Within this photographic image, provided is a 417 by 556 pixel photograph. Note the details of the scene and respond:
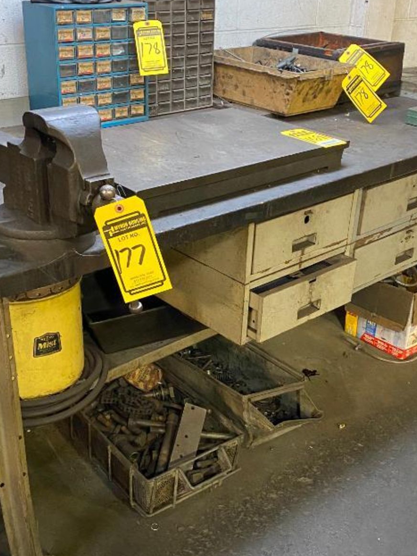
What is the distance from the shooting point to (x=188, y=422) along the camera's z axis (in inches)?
78.0

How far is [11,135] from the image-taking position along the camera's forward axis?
159 centimetres

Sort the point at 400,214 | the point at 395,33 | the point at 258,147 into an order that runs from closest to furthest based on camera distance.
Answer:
the point at 258,147 → the point at 400,214 → the point at 395,33

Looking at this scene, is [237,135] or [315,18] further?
[315,18]

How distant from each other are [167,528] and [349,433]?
703mm

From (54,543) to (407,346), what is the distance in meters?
1.44

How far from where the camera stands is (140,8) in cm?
182

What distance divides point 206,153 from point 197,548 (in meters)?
0.99

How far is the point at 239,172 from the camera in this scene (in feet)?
4.82

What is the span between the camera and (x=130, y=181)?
1366mm

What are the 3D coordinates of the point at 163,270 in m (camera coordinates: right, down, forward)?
(-0.08, -0.01, 1.21)

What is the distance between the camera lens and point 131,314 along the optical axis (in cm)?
184

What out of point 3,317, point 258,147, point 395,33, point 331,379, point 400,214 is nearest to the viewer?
point 3,317

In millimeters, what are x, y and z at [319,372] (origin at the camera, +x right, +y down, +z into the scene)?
(406, 345, 2474)

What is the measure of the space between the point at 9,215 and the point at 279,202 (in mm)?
585

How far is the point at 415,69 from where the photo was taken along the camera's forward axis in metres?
3.11

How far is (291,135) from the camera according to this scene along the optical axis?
173cm

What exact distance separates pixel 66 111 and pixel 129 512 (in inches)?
44.7

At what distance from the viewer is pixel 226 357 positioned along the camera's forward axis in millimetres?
2350

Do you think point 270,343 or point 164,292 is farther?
point 270,343

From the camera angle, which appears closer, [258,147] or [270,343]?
[258,147]

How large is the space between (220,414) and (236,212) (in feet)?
2.86

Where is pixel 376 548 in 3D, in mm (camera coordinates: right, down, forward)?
(438, 704, 1747)
